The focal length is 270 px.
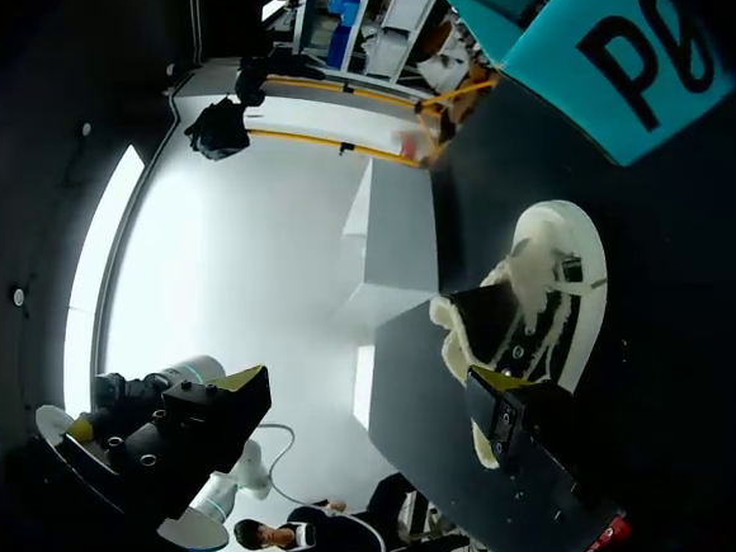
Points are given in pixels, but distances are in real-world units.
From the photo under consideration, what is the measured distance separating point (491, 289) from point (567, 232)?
0.264 ft

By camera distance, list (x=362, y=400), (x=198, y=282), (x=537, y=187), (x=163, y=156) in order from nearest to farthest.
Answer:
(x=537, y=187), (x=362, y=400), (x=198, y=282), (x=163, y=156)

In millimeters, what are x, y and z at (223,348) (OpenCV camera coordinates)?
(-922, 463, 1496)

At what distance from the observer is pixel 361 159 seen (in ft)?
6.753

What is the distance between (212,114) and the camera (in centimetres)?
112.9

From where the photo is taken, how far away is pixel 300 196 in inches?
73.22

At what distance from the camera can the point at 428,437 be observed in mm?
404

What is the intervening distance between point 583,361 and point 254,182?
2.097 metres

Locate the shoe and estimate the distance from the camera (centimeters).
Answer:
(539,306), 16.9 centimeters

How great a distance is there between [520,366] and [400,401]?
444mm

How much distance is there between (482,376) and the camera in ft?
0.314

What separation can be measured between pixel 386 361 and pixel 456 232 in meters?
0.405

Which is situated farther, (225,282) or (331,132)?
(331,132)

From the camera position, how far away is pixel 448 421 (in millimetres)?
359

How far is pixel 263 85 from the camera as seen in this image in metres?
1.708

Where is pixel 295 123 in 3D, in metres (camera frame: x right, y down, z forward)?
(-0.643, -1.344, 2.033)

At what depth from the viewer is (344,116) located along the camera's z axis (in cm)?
195.1

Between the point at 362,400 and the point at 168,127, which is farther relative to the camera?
the point at 168,127
